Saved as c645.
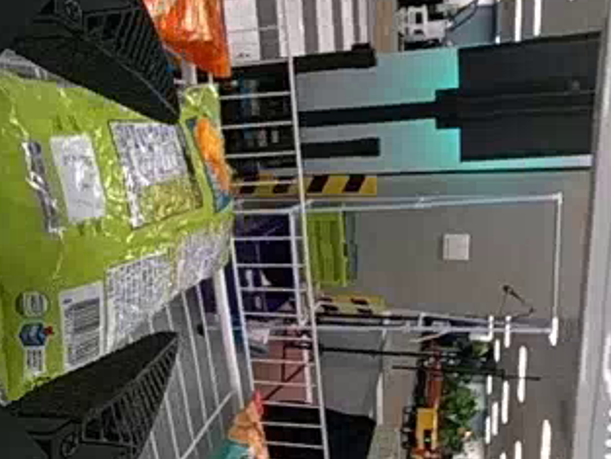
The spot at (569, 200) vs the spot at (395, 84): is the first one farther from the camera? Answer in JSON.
{"answer": false}
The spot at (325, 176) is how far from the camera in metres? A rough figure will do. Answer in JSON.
{"answer_m": 2.1}
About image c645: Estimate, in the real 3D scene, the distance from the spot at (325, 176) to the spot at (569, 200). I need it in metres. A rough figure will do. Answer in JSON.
{"answer_m": 1.1}
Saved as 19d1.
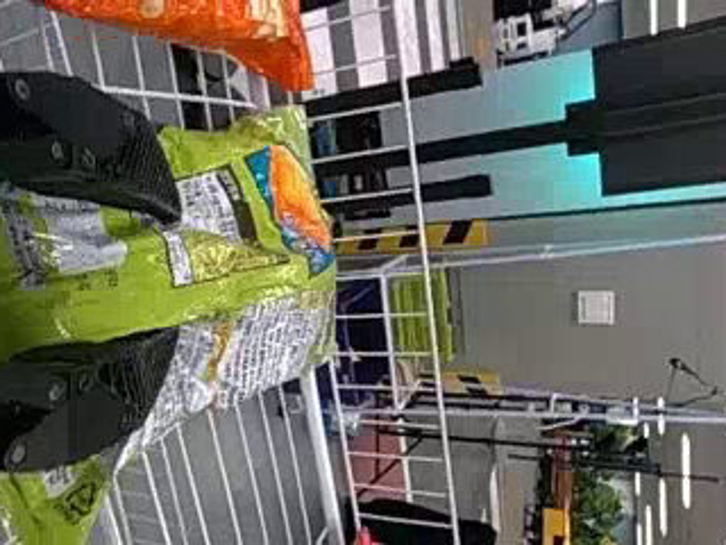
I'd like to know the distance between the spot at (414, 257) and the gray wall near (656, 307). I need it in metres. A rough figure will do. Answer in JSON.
{"answer_m": 0.9}
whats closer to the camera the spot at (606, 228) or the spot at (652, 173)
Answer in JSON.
{"answer": "spot at (652, 173)"}
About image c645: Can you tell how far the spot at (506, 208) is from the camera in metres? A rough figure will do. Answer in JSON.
{"answer_m": 1.9}
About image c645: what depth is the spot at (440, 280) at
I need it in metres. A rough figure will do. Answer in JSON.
{"answer_m": 2.0}
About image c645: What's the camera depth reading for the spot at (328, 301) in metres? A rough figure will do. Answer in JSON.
{"answer_m": 2.2}
